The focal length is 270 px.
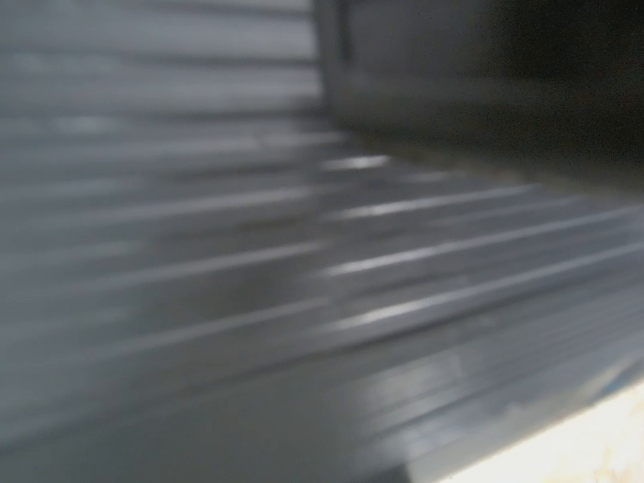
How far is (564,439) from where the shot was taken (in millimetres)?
139

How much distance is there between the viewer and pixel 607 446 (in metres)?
0.146

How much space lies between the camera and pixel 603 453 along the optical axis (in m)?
0.144

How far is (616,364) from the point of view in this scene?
0.152 metres

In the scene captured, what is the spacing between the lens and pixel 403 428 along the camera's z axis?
0.390ft

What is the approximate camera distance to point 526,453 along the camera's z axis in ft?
0.435

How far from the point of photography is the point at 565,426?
5.50 inches

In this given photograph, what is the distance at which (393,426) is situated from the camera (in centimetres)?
11.8

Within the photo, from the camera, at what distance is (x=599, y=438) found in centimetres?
14.5
